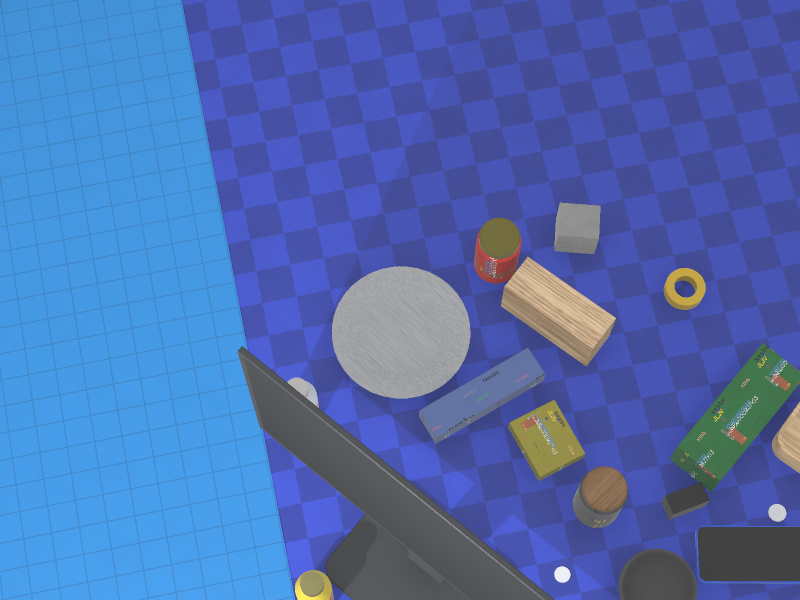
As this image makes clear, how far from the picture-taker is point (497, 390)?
232.1cm

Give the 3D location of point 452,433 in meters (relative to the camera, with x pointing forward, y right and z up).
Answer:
(2.333, 0.072, -0.183)

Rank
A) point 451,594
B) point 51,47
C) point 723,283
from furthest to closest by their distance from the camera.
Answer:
point 51,47, point 723,283, point 451,594

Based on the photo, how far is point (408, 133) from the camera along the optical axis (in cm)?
248.5

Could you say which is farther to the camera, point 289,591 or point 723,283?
point 289,591

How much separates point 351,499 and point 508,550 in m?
0.261

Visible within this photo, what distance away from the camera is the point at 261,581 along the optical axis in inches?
124.40

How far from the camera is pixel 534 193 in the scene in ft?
8.053

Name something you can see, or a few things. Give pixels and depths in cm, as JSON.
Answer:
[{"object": "plate", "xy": [401, 332], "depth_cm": 238.1}]

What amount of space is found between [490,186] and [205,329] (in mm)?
1025

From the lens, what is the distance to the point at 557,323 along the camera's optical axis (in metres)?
2.301

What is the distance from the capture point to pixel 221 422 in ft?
10.690

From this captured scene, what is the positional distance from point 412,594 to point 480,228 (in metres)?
0.534

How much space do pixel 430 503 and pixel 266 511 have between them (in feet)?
4.624

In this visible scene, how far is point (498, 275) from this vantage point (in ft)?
7.782

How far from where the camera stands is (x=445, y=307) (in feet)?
7.830

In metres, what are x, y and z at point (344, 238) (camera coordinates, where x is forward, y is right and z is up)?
(2.431, -0.079, 0.088)

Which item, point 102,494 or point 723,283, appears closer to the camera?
point 723,283
